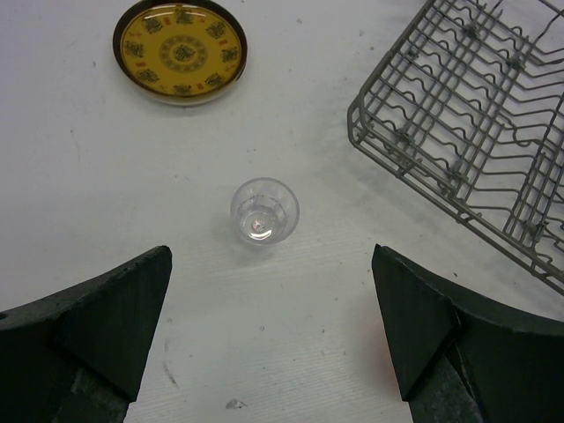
Query: What direction, left or right, puts the gripper in line with the patterned plate at 182,48? Reply in plain English.
Result: The answer is left.
Query: Based on this wrist cam shot, is the dish rack at 456,112 left of where the TCP is now? Yes or no?
Result: no
